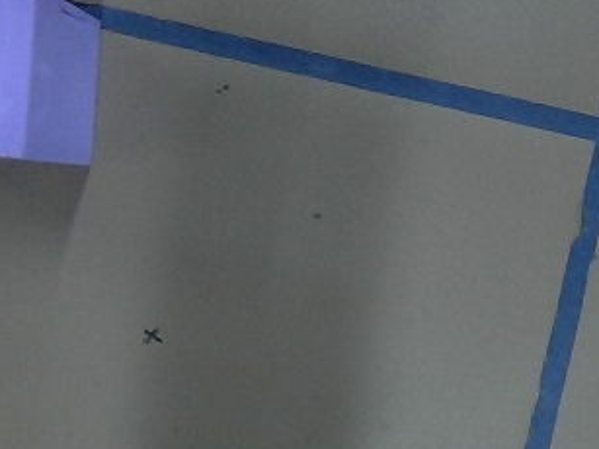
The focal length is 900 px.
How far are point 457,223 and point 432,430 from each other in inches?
3.41

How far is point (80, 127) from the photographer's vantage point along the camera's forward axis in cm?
37.7

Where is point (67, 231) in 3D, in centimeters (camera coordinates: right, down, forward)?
(-9.6, 0.3, 39.3)

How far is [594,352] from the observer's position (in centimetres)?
36.1

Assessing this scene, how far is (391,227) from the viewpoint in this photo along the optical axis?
0.37 m

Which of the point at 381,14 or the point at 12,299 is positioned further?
the point at 12,299

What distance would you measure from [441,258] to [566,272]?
52 millimetres

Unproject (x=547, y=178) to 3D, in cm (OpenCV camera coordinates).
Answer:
(10.1, -1.9, 36.2)

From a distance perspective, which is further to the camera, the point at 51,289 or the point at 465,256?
the point at 51,289

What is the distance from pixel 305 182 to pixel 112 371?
0.371 ft

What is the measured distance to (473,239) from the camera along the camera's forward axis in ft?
1.20

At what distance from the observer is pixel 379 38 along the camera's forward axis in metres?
0.37

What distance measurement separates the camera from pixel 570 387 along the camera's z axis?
1.190 feet

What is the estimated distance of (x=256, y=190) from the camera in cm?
38.0

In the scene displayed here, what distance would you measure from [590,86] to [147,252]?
19.6cm

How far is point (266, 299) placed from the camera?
0.38 metres

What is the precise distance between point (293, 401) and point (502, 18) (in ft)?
0.59

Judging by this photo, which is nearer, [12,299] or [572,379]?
[572,379]

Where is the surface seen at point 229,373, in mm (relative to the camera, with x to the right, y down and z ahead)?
(-29, 62, 384)

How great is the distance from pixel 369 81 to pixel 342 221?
5.9 centimetres

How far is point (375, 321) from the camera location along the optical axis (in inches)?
14.73
